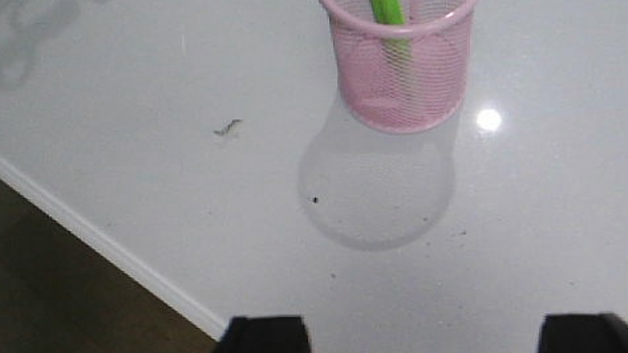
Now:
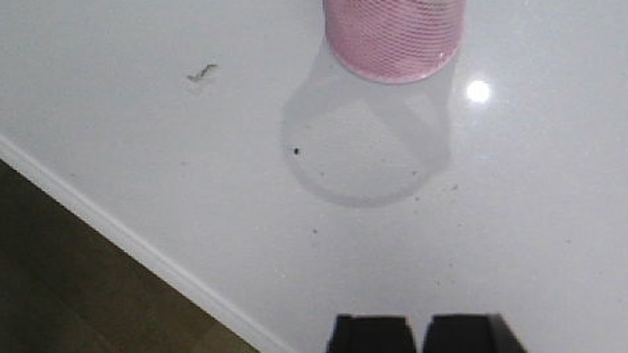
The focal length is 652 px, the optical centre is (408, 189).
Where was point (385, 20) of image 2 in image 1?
[395, 79]
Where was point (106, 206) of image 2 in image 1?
[140, 255]
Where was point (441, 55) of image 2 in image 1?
[446, 107]
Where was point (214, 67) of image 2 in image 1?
[238, 122]
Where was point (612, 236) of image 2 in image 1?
[612, 274]
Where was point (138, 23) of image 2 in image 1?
[166, 82]
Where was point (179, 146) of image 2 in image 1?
[206, 197]
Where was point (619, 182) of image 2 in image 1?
[617, 222]
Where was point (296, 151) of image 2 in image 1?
[315, 200]
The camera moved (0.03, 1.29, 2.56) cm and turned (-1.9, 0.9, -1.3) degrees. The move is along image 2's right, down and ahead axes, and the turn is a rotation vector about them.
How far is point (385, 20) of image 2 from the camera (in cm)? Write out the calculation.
In image 1: (395, 79)
Lens distortion: small
Corrected for the turn = (395, 79) rotated by (1.9, -0.9, 1.3) degrees = (387, 56)
Shift in y = 56 - 20 = 36 px
Pixels from centre = 56 - 189 = -133 px
Depth = (focal length * move down - pixels from centre * move ahead) / shift = (652 * 1.29 - (-133) * 2.56) / 36 = (841.08 - (-340.48)) / 36 = 1181.56 / 36 = 32.8 cm
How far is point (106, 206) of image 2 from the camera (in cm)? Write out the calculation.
In image 1: (140, 255)
Lens distortion: small
Corrected for the turn = (140, 255) rotated by (1.9, -0.9, 1.3) degrees = (127, 227)
Shift in x = 127 - 106 = 21 px
Pixels from centre = 127 - 408 = -281 px
Depth = (focal length * move right - pixels from centre * move ahead) / shift = (652 * 0.03 - (-281) * 2.56) / 21 = (19.56 - (-719.36)) / 21 = 738.92 / 21 = 35.2 cm
